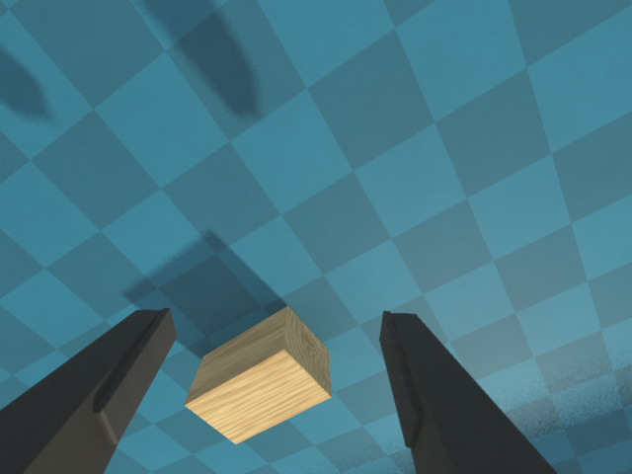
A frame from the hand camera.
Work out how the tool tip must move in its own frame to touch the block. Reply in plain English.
Relative to the jaws and in their own frame, the block is 1.0 cm to the left, 3.7 cm down and 1.2 cm forward.
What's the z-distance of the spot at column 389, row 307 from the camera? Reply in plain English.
The spot at column 389, row 307 sits 13.3 cm from the camera.
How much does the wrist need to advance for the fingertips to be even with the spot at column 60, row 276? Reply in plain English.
The fingertips would draw level with the spot at column 60, row 276 after a forward move of 3.7 cm.
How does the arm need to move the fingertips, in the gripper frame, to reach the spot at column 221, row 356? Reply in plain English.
Expressed in the hand's own frame, the displacement to the spot at column 221, row 356 is 3.0 cm to the left, 4.4 cm down and 2.8 cm forward.
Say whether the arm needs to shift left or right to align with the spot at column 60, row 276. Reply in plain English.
With the gripper as reference, the spot at column 60, row 276 sits to the left.
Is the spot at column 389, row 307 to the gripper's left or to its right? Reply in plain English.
For alignment with the spot at column 389, row 307, the direction of travel is right.
